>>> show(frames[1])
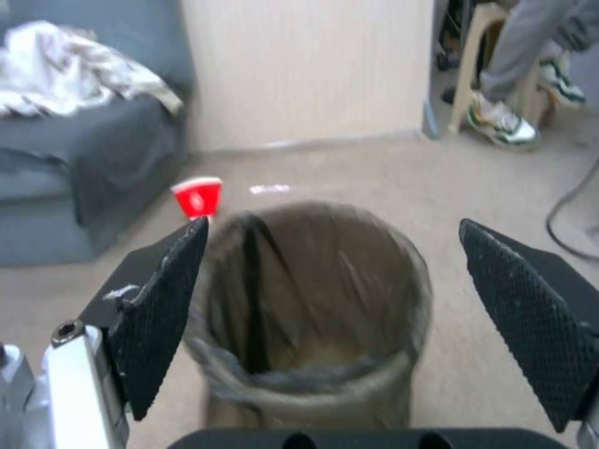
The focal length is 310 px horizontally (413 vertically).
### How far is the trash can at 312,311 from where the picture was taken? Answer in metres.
0.470 m.

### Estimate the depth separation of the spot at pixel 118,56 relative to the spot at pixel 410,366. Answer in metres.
0.841 m.

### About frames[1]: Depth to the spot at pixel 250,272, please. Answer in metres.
0.405 m.

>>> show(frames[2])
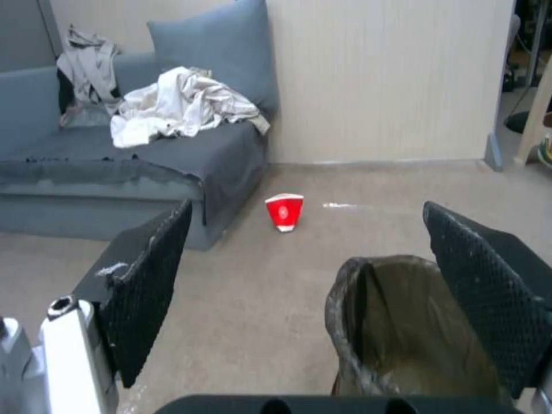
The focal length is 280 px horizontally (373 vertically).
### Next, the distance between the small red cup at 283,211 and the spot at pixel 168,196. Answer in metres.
0.433 m.

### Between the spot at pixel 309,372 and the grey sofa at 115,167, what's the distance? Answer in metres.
0.877 m.

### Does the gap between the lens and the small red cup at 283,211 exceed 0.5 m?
Yes.

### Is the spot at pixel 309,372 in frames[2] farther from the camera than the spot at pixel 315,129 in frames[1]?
No.

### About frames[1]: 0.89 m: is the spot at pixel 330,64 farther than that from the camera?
Yes.

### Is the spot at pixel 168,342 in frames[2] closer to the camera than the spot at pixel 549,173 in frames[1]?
Yes.

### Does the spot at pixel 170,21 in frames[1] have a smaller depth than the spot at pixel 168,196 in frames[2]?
No.

